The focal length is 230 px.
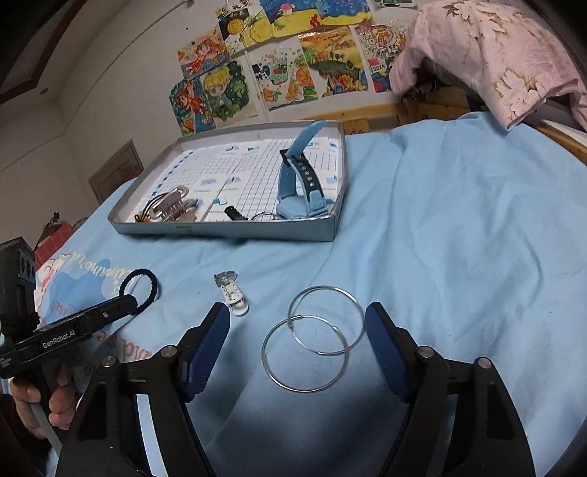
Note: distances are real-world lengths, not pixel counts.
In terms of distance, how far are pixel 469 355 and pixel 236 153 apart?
0.399 meters

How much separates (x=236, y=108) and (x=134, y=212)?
96.5cm

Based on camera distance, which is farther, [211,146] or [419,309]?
[211,146]

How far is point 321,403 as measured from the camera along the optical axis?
0.268 ft

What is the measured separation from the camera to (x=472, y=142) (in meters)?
0.207

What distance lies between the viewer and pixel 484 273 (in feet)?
0.301

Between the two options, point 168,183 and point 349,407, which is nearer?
point 349,407

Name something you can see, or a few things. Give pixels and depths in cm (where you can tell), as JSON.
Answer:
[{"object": "blue watch", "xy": [303, 187]}, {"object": "pink cloth", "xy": [495, 55]}, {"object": "silver charm", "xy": [231, 294], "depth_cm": 16.8}, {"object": "grey tray", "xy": [228, 233], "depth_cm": 22.4}]

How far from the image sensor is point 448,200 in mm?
155

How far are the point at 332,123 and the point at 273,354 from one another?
366 millimetres

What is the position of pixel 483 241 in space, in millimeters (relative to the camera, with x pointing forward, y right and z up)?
(106, 120, 4)

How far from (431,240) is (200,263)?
0.691ft

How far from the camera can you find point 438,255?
0.119 m

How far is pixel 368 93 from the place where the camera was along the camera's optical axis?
2.793ft

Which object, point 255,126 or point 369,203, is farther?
point 255,126

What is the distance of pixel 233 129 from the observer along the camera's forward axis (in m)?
0.384

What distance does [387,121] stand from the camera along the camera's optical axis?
89.0 cm

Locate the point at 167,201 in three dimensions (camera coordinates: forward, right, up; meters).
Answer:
(0.250, -0.161, 0.057)
